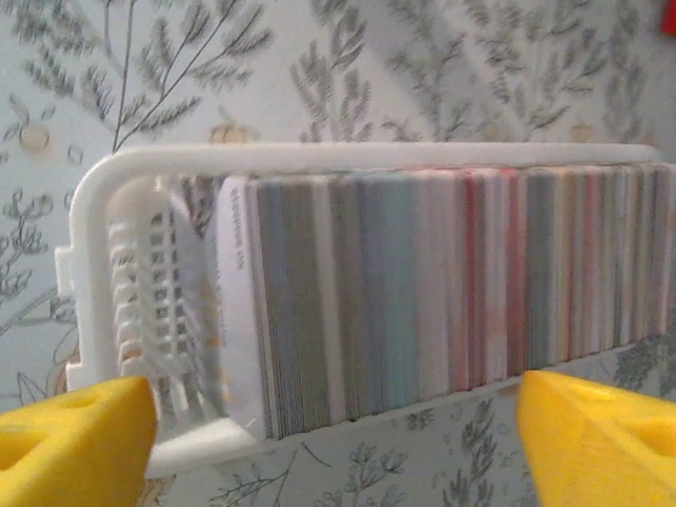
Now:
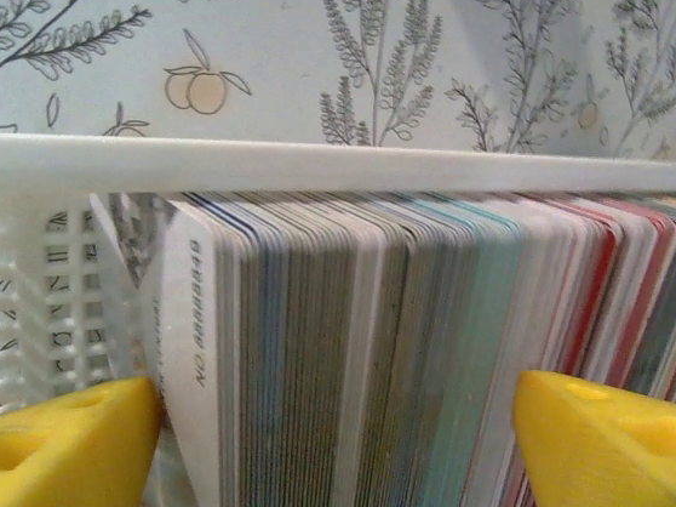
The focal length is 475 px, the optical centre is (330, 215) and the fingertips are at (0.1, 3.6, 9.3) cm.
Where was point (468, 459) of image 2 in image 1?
[413, 330]
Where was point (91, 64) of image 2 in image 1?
[172, 130]
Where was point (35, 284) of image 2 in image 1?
[147, 258]
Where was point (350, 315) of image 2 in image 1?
[315, 220]
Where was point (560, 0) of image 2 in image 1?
[446, 61]
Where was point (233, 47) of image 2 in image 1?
[246, 113]
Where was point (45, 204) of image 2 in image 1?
[151, 208]
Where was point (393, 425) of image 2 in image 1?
[355, 295]
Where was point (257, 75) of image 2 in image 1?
[261, 126]
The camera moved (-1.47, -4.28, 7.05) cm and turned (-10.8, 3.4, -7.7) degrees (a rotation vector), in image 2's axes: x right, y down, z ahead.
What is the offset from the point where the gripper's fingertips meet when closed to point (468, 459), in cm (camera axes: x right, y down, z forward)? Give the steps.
Same point in image 1: (413, 330)
Lens distortion: small
Without the rotation = (413, 330) rotated by (10.8, -3.4, 7.7) degrees = (373, 246)
Parallax in y = 246 - 459 = -213 px
Pixels from centre = 246 - 215 = 31 px
Depth = (focal length * move down - pixels from centre * move ahead) / parallax = (475 * (-4.28) - 31 * 7.05) / (-213) = (-2033 - 218.55) / (-213) = -2251.55 / (-213) = 10.6 cm
Right of the camera = (x - centre x) * depth / focal length = (468 - 330) * 10.6 / 475 = 3.1 cm
Down from the camera = (y - centre y) * depth / focal length = (459 - 215) * 10.6 / 475 = 5.4 cm
Offset = (right, down, depth) - fingertips = (3.1, 5.4, 10.6) - (0.1, 3.6, 9.3) = (3.0, 1.8, 1.3) cm
Is that point where the fingertips would close? no
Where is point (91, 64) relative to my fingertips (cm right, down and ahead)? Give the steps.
Same point in image 1: (172, 130)
Lens distortion: small
Without the rotation = (172, 130) rotated by (10.8, -3.4, 7.7) degrees = (150, 6)
Parallax in x = 150 - 91 = 59 px
Pixels from centre = 150 - 330 = -180 px
Depth = (focal length * move right - pixels from centre * move ahead) / parallax = (475 * (-1.47) - (-180) * 7.05) / 59 = (-698.25 - (-1269)) / 59 = 570.75 / 59 = 9.7 cm
Right of the camera = (x - centre x) * depth / focal length = (91 - 330) * 9.7 / 475 = -4.9 cm
Down from the camera = (y - centre y) * depth / focal length = (64 - 215) * 9.7 / 475 = -3.1 cm
Offset = (right, down, depth) - fingertips = (-4.9, -3.1, 9.7) - (0.1, 3.6, 9.3) = (-5.0, -6.7, 0.4) cm
Is that point where the fingertips would close? no
